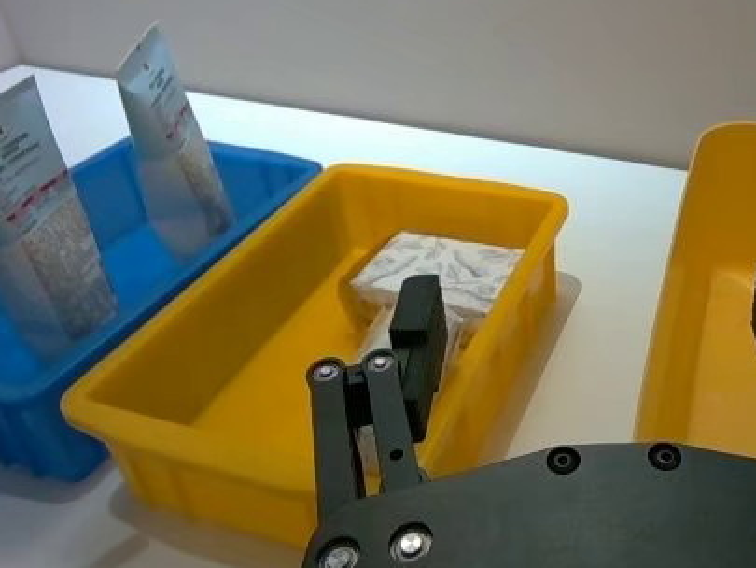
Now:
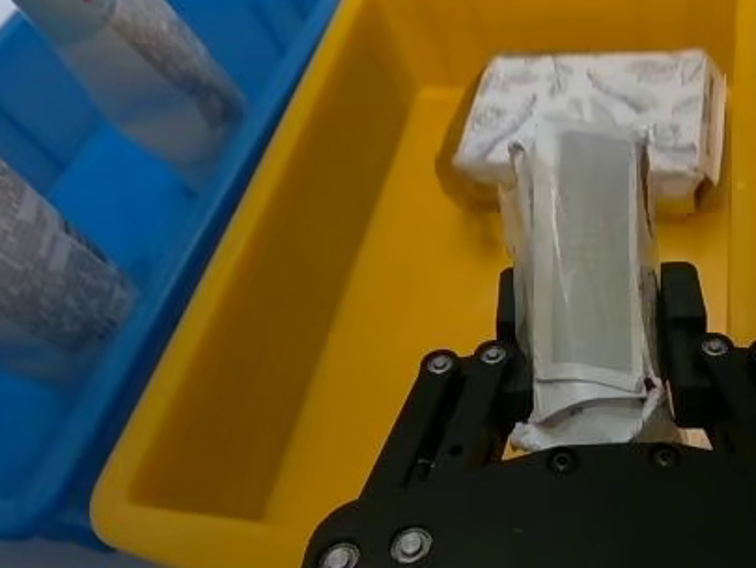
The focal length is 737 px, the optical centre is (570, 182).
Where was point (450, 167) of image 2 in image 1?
[348, 285]
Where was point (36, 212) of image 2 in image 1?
[90, 246]
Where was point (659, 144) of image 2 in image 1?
[478, 295]
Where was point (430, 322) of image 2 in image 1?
[303, 382]
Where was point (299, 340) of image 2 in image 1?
[214, 370]
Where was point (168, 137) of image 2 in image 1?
[180, 233]
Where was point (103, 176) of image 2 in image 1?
[123, 257]
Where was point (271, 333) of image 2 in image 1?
[200, 354]
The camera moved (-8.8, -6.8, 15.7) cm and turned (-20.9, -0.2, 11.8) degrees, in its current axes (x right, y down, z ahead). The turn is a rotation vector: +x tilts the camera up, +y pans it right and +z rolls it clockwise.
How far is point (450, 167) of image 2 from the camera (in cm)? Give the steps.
Match in image 1: (348, 285)
Lens distortion: small
With the camera's turn undone = (348, 285) rotated by (20.9, 0.2, -11.8) degrees = (348, 59)
Disparity in y = 59 − 167 = -108 px
Pixels from centre = 59 − 182 = -123 px
Depth = (focal length × move down − pixels from centre × move ahead) / disparity = (737 × (-6.8) − (-123) × 15.7) / (-108) = (-5011.6 − (-1931.1)) / (-108) = -3080.5 / (-108) = 28.5 cm
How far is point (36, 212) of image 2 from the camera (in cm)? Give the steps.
Match in image 1: (90, 246)
Lens distortion: too large to triangulate
Depth by eye ≈ 24.9 cm
